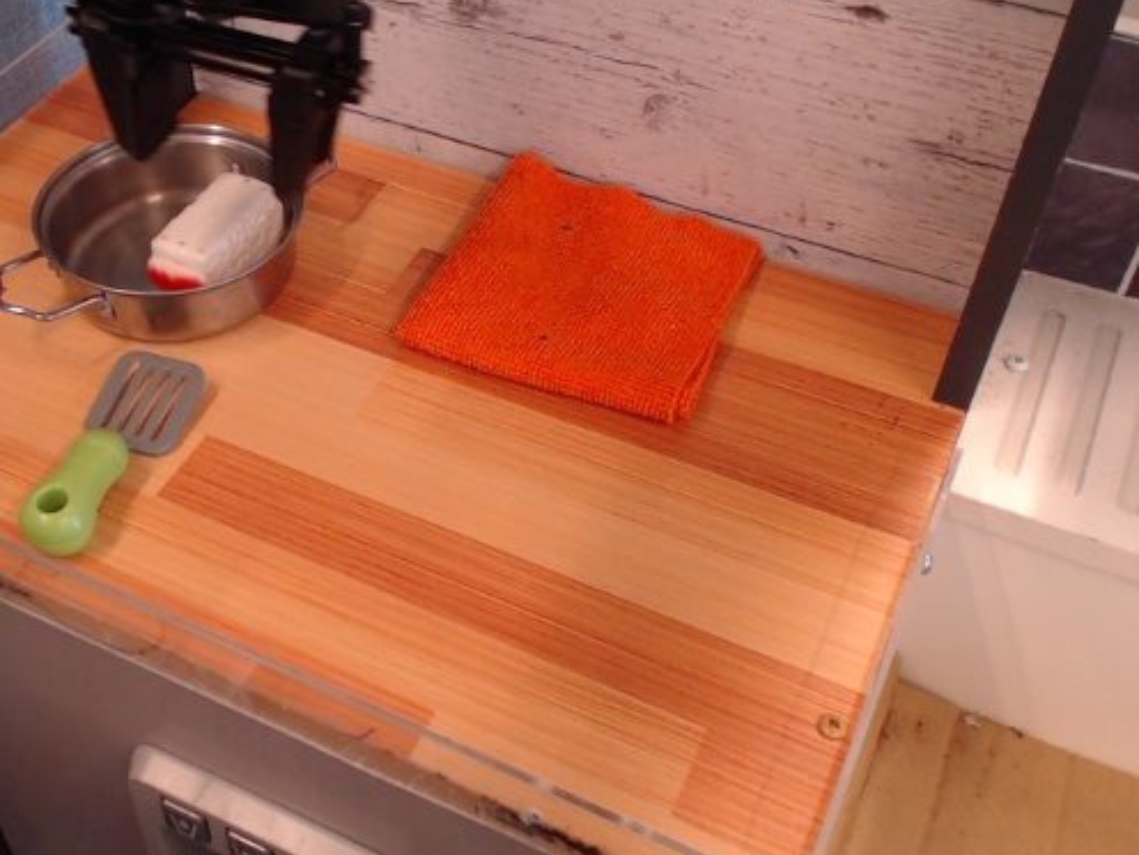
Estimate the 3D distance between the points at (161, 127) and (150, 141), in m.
0.008
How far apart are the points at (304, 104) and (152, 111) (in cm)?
6.8
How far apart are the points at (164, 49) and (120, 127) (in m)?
0.033
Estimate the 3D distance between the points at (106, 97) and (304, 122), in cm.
7.0
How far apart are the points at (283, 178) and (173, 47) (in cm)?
5.3
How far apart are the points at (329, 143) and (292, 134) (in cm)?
3.0
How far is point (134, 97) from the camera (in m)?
0.448
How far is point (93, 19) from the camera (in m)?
0.432
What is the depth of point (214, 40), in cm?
43.1
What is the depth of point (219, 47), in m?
0.430
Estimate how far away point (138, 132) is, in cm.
45.8
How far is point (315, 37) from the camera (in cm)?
42.0
